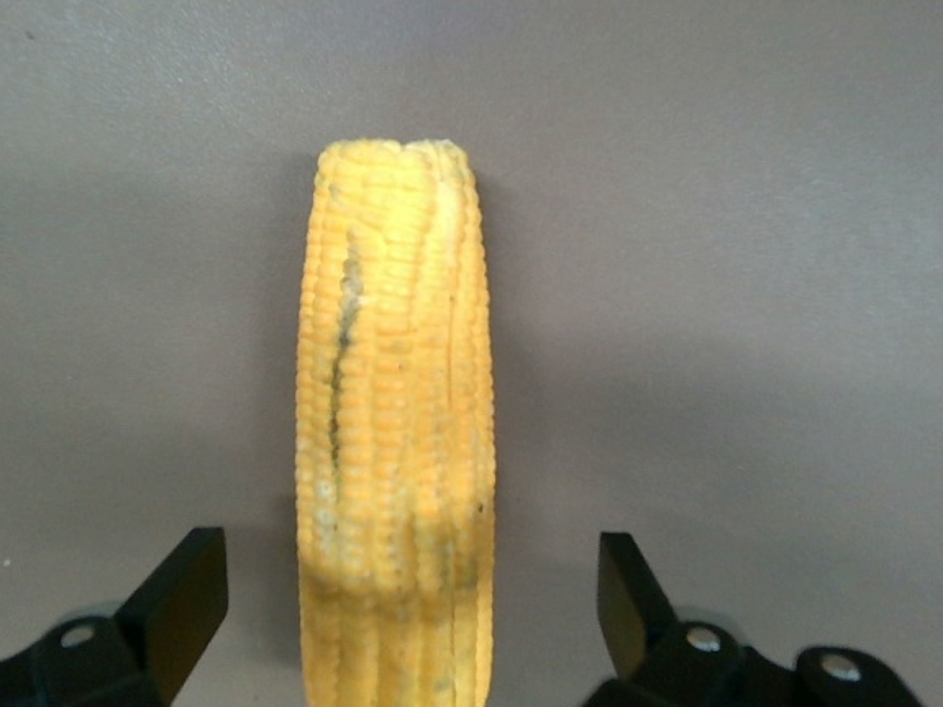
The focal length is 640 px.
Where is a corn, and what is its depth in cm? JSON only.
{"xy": [396, 456], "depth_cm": 13.9}
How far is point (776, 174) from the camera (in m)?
0.178
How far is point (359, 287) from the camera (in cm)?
13.8
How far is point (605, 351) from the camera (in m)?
0.183
